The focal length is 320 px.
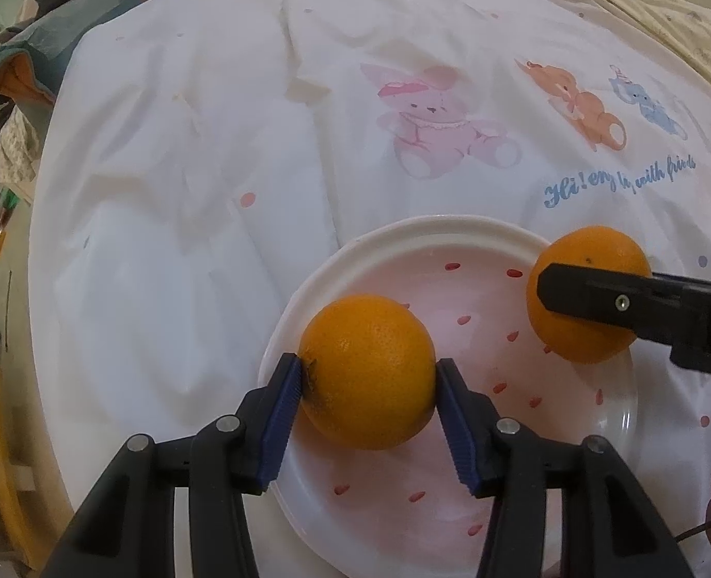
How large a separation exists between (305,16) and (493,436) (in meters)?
0.423

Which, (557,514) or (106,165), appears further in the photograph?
(106,165)

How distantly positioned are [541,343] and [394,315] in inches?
4.13

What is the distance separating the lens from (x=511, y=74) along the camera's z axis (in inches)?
8.82

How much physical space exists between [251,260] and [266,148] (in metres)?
0.090

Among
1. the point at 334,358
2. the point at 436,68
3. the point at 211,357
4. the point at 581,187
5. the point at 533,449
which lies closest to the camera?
the point at 533,449

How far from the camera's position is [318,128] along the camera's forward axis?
0.689 ft

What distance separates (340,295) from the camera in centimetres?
15.8

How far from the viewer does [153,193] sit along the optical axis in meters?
0.191

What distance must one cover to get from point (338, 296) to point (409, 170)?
0.337 ft

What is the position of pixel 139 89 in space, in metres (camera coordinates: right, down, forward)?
(-0.216, -0.195, 0.214)

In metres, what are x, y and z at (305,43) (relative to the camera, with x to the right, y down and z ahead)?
(-0.053, -0.250, 0.252)

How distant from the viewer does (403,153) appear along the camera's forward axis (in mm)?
205

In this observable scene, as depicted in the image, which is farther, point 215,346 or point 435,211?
point 435,211

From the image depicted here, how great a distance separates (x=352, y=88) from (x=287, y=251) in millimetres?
160

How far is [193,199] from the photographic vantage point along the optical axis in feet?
0.628

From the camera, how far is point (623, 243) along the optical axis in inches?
3.69

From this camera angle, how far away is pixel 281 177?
0.193 metres

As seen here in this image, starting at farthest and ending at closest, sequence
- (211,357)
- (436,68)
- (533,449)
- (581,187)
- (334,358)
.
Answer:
(436,68) → (581,187) → (211,357) → (334,358) → (533,449)

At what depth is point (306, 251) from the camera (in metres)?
0.174

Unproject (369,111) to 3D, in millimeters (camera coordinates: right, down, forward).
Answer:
(10, -137, 218)

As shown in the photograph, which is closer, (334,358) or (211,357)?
(334,358)

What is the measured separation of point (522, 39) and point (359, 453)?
1.502ft
